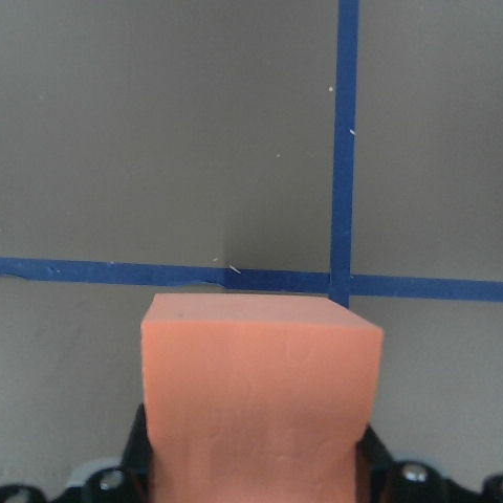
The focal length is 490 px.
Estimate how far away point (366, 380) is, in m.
0.13
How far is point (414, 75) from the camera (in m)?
0.23
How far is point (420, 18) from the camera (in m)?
0.23
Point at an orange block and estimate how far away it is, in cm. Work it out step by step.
Location: (262, 381)
Edges: (145, 398), (373, 398)
Size in pixels = 373 - 145 = 228 px
True size ≈ 6.0 cm
Depth = focal length * true size / size in pixels = 490 * 6.0 / 228 = 12.9 cm
